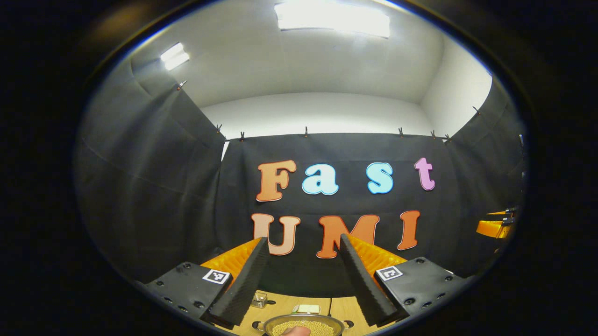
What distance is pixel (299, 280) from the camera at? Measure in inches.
Somewhere near 20.7 inches.

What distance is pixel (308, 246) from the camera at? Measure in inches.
Somewhere near 23.6 inches.

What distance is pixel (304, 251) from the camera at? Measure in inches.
Somewhere near 23.2 inches.

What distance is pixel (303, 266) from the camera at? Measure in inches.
Somewhere near 22.1 inches.

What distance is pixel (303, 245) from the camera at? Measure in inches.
Somewhere near 23.7 inches.

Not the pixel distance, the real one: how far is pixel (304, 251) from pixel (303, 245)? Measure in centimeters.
~3.6 centimeters

